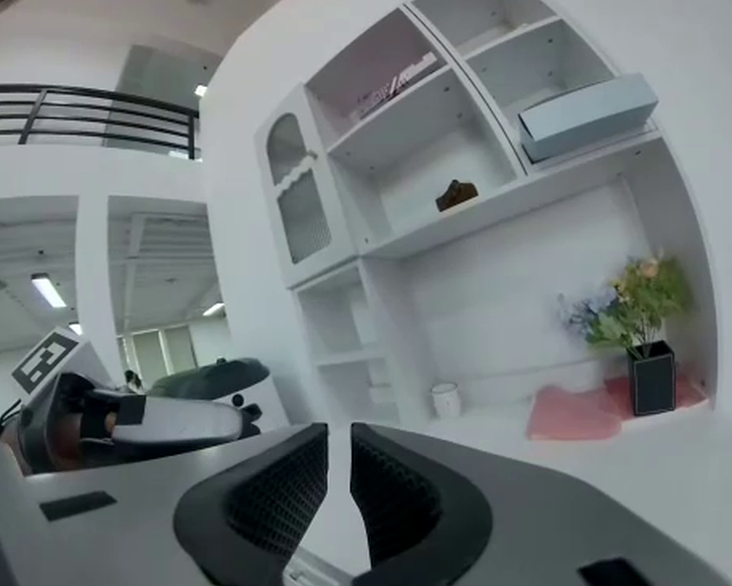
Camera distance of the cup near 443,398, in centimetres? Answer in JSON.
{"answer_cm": 64.7}

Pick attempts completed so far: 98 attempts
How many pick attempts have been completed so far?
So far, 98 pick attempts have been completed.

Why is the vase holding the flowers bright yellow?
The vase holding the flowers is actually black, not yellow.

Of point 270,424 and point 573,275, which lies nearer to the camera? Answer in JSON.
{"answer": "point 573,275"}

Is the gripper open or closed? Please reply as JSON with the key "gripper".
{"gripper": "open"}

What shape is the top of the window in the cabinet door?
Rounded, like an arch

